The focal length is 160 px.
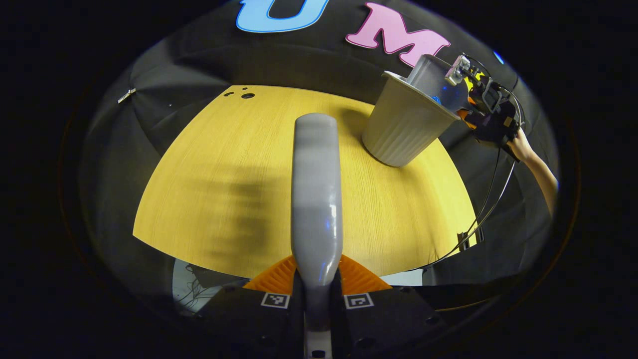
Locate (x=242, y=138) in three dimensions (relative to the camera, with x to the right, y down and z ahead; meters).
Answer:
(-0.204, -0.132, 0.382)

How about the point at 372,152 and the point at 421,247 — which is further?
the point at 372,152

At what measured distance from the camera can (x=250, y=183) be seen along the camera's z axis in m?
0.315

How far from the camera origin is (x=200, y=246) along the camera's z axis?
213mm

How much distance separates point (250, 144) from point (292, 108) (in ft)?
0.816

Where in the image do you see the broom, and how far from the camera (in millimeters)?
[316,199], 115 millimeters

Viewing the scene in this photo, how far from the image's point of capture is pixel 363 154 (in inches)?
17.54

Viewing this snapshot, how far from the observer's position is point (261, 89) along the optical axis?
0.576 m

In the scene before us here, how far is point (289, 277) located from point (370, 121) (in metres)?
0.449

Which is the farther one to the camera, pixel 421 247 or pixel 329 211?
pixel 421 247

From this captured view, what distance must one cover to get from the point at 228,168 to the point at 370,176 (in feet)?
1.157

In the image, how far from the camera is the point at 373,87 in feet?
1.851

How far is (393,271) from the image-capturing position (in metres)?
0.269

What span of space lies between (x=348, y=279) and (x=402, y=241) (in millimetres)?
299

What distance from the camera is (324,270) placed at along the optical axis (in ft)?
0.320

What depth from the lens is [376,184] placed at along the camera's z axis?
394mm

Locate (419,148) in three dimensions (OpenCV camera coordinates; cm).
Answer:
(26.7, -9.9, 35.3)

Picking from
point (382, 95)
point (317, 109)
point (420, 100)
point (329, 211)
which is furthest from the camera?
point (317, 109)

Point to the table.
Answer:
[210,199]
